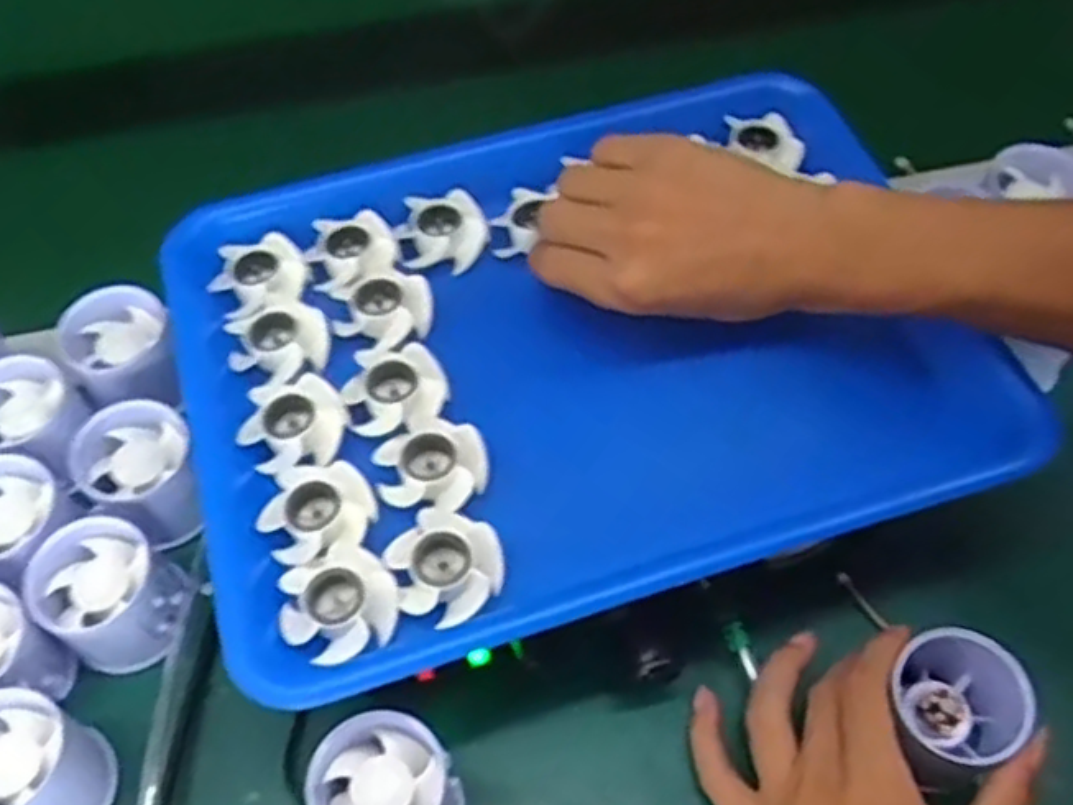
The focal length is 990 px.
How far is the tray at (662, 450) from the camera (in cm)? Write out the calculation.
Endpoints: (220, 648), (1052, 404)
True size ≈ 39.6 cm
Apparent size = sqrt((1052 - 220)^2 + (648 - 404)^2) = 867 px
Depth = focal length * true size / apparent size = 990 * 39.6 / 867 = 45.2 cm
